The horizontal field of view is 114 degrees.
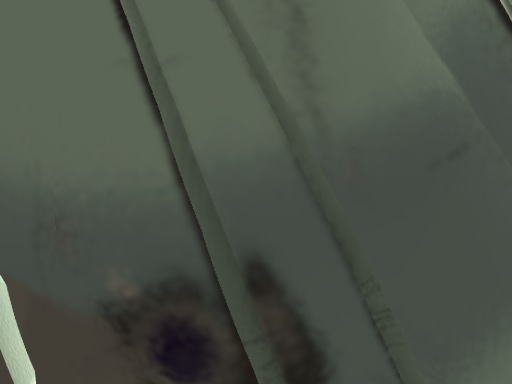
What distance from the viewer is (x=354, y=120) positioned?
0.028 m

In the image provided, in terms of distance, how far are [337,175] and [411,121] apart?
0.014 m

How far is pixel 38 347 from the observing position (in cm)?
1.4

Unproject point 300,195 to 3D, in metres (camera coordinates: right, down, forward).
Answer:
(0.005, 0.000, 0.026)

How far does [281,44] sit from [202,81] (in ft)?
0.037

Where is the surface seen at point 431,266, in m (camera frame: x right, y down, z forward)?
(0.018, 0.008, 0.022)

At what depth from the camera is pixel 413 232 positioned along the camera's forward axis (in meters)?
0.024

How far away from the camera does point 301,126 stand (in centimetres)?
2.8

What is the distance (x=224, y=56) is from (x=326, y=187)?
0.019 metres

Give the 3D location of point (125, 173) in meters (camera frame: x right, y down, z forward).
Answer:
(-0.013, -0.002, 0.023)

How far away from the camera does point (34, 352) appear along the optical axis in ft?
0.043

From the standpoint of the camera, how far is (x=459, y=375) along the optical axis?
0.57 inches

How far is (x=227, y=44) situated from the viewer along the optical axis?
28 millimetres

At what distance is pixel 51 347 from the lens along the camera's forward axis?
14 millimetres

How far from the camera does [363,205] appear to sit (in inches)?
0.99

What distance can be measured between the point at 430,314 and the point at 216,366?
0.021 metres

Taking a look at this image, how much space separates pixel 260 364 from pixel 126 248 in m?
0.015
